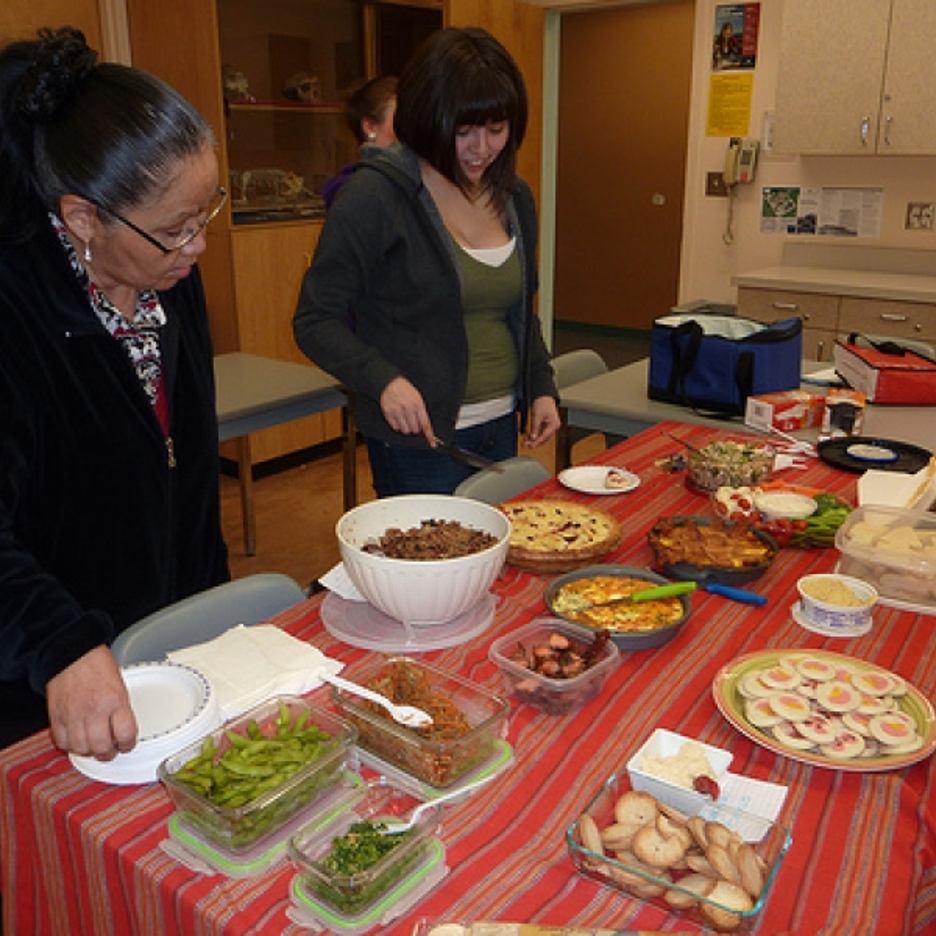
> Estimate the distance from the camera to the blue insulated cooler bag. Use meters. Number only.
3.16
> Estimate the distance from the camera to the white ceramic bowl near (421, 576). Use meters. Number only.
1.93
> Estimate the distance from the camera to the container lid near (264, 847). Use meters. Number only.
1.62
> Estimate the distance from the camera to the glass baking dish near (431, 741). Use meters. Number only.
1.71
